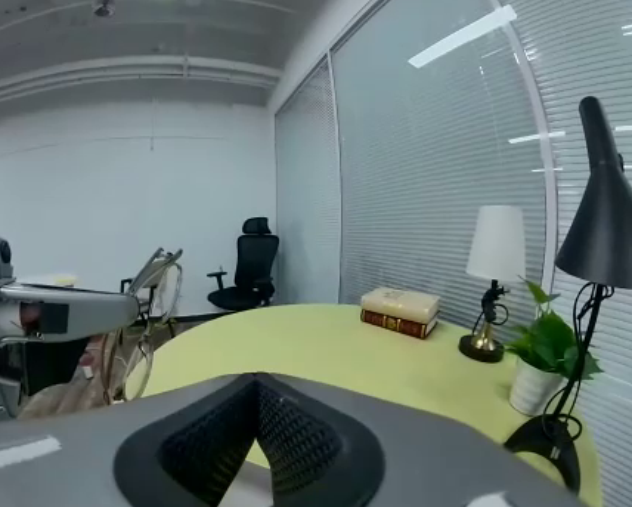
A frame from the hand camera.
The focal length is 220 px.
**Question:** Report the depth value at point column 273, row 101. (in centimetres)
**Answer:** approximately 228.9 cm

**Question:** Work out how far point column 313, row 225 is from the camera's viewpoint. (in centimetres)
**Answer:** approximately 181.1 cm

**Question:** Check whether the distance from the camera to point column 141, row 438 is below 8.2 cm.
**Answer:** yes

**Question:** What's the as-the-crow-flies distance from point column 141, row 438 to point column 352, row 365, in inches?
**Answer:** approximately 20.9 in

